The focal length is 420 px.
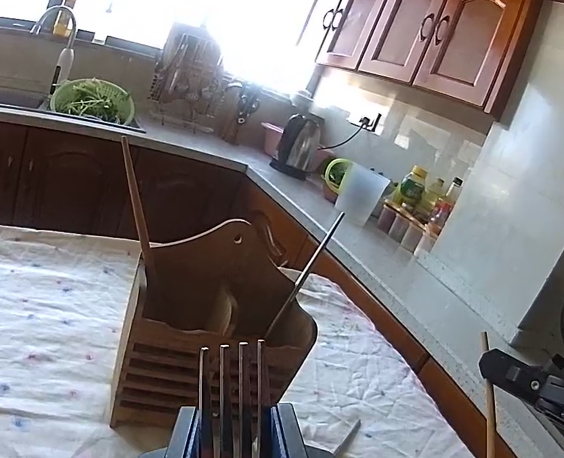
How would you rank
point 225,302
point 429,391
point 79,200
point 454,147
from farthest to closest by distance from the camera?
point 454,147, point 79,200, point 429,391, point 225,302

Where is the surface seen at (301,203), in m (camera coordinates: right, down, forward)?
(0.055, -0.073, 1.171)

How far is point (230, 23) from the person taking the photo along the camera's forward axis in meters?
1.87

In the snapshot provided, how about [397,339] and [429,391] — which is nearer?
[429,391]

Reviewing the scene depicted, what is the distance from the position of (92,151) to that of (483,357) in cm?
120.5

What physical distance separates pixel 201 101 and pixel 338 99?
29.00 inches

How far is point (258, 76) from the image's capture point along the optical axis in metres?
2.03

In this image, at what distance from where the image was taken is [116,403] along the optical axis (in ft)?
0.98

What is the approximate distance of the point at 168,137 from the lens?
135.3cm

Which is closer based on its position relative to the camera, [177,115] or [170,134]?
[170,134]

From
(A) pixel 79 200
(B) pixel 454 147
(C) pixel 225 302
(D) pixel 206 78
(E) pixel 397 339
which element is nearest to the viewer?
(C) pixel 225 302

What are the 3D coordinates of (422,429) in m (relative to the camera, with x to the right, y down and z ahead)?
(0.195, 0.256, 0.489)

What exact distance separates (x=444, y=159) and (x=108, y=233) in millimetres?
1174

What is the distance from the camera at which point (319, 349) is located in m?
0.58

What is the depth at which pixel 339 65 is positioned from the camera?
1.55 metres

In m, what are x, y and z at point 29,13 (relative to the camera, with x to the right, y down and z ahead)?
(-1.055, -1.034, 1.444)

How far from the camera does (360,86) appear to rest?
1.89 meters

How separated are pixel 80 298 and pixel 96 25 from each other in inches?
61.08

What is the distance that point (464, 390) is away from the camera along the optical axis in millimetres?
592

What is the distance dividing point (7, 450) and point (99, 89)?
1405 mm

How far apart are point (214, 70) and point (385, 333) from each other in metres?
1.26

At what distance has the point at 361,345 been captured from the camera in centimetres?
63.6

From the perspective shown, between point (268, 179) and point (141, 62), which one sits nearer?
point (268, 179)
